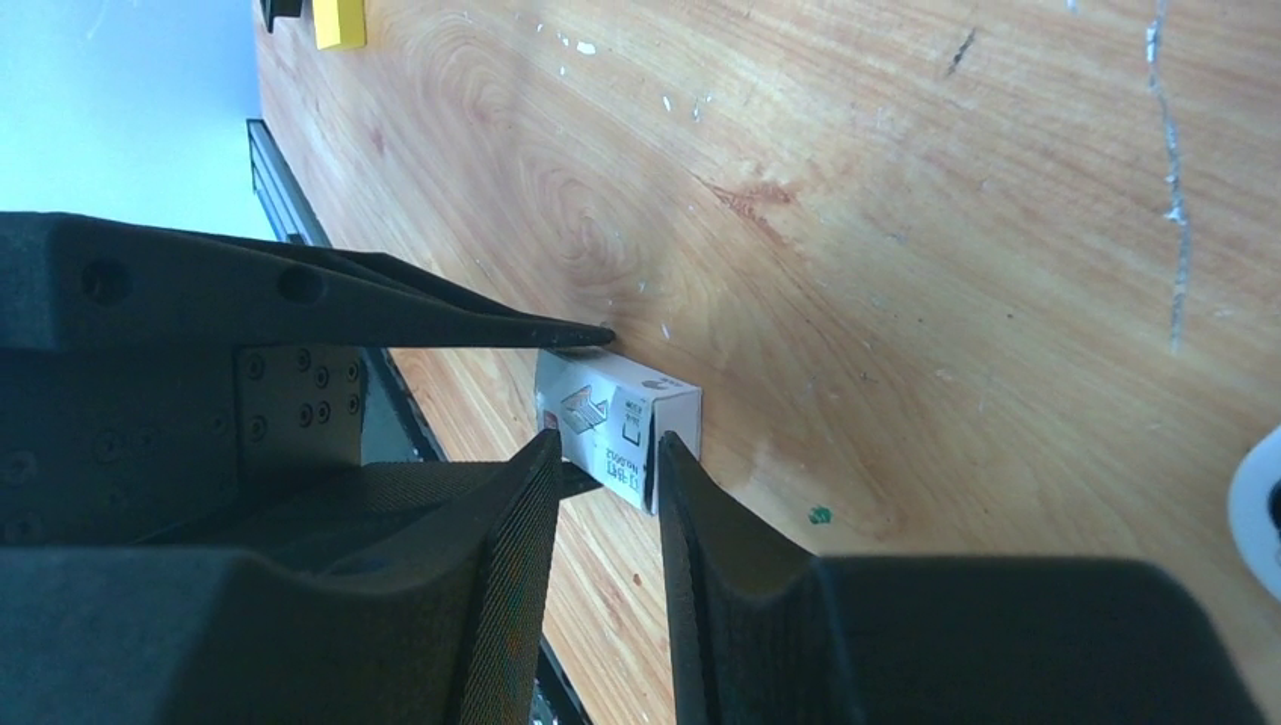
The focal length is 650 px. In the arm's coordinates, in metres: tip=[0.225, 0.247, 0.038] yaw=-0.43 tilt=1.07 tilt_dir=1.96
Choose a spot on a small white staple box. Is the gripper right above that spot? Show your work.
Small white staple box: pixel (611, 401)
Where the gripper would land: (637, 437)
Gap right in the image ≈ -0.011 m
Gap up in the image ≈ 0.007 m
Image right, in the arm's axes = (cos(yaw), sin(yaw)) = (cos(-0.43), sin(-0.43)) = (0.909, -0.417)
Image up, in the arm's axes = (-sin(yaw), cos(yaw)) = (0.417, 0.909)
Move = gap right × image right + gap up × image up = -0.011 × (0.909, -0.417) + 0.007 × (0.417, 0.909) = (-0.007, 0.011) m
New position = tip + move = (0.225, 0.247) + (-0.007, 0.011) = (0.218, 0.258) m
Length of the move = √((-0.007)² + 0.011²) = 0.013 m
Lined up (within 0.02 m)? 0.013 < 0.02, so yes
